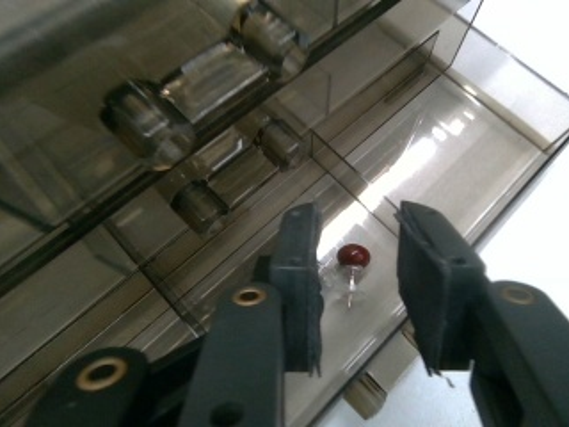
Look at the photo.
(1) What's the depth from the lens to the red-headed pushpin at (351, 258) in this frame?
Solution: Looks like 13 cm.
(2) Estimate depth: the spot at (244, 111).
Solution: Around 9 cm.
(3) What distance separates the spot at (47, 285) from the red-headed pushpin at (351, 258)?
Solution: Approximately 9 cm.
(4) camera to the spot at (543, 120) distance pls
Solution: Looks like 15 cm.
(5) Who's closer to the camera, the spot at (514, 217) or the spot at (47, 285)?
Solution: Going with the spot at (47, 285).
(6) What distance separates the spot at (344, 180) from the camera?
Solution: It's about 15 cm away.
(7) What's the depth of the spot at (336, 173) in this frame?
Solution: It's 15 cm away.
